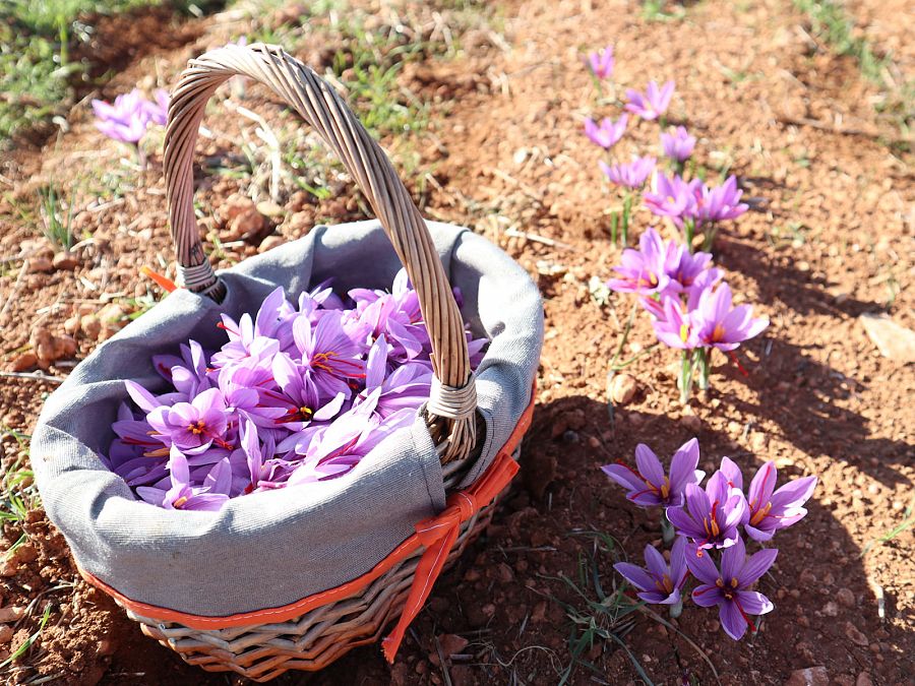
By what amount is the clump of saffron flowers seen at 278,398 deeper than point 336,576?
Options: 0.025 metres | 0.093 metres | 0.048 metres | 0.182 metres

0.093 metres

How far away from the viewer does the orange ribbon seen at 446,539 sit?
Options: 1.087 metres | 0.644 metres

0.644 metres

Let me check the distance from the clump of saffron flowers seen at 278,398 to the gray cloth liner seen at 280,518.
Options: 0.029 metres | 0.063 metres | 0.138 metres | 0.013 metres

0.138 metres

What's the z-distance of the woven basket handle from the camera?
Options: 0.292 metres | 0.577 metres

0.577 metres

